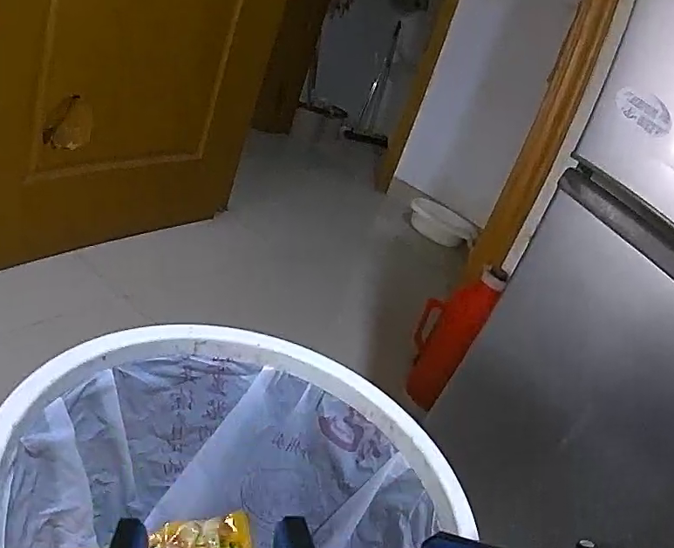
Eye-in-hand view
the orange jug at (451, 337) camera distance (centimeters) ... 104.8
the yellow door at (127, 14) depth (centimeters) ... 97.4
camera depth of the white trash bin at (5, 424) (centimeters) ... 19.4
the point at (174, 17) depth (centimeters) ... 108.3
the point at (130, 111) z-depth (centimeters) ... 111.9
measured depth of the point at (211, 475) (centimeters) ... 32.8
